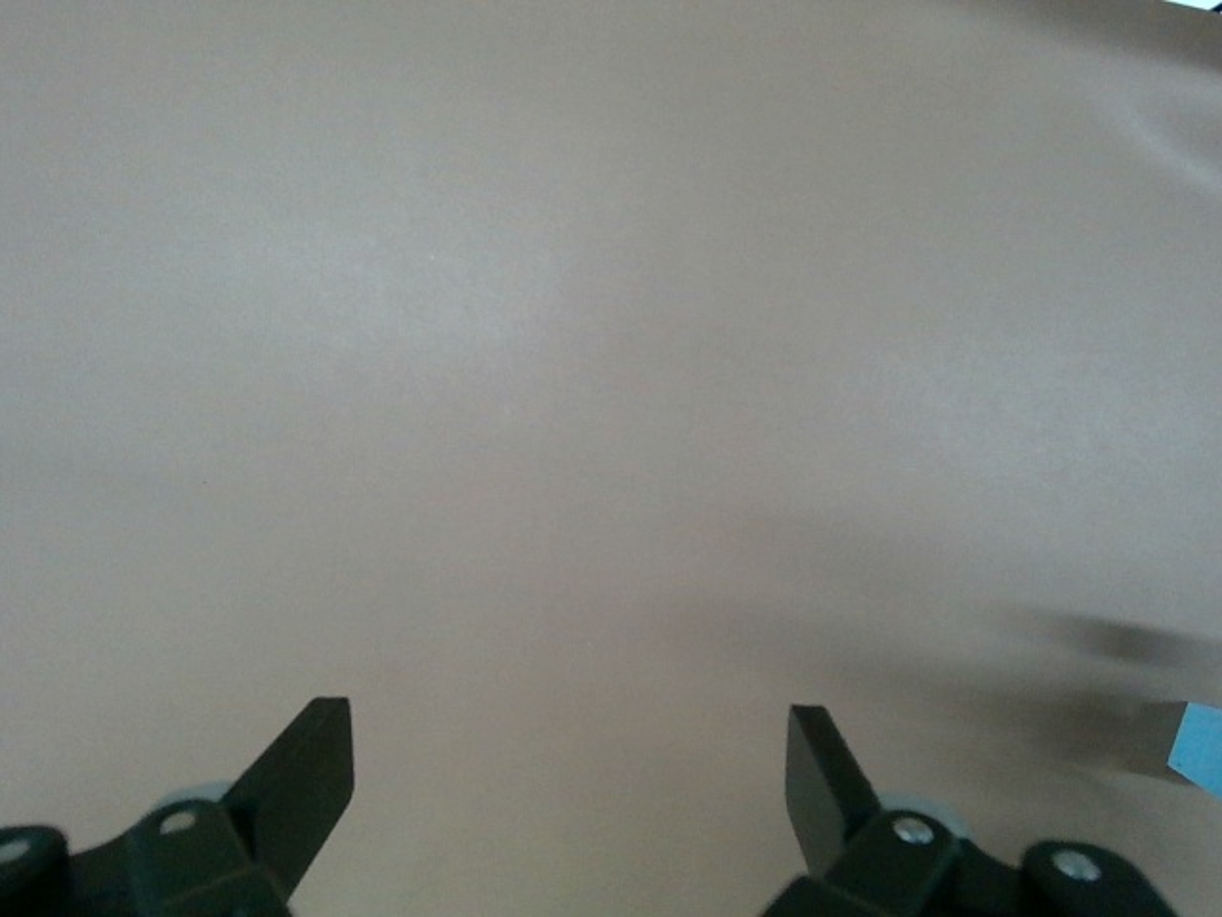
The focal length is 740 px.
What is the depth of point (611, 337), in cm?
61.6
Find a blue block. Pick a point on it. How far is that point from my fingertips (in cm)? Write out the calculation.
Where the fingertips would meet: pixel (570, 746), depth ~ 16.4 cm
Blue block: pixel (1194, 759), depth ~ 62.1 cm
Forward = object depth - fingertip depth = 62.1 - 16.4 = 45.7 cm
Right of the fingertips ~ 49.8 cm
Down from the fingertips ~ 18.5 cm
Distance = sqrt(forward**2 + right**2 + down**2) = sqrt(45.7**2 + 49.8**2 + 18.5**2) = 70.1 cm
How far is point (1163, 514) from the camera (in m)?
0.62
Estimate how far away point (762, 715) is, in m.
0.64
